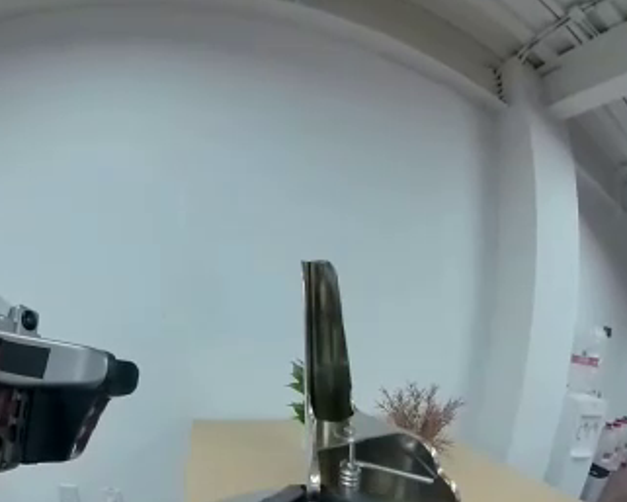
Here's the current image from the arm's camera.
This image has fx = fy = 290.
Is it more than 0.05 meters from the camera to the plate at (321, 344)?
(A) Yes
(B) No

A

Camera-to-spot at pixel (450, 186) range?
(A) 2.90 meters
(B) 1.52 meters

B

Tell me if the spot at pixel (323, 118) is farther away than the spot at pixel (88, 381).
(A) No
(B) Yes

B

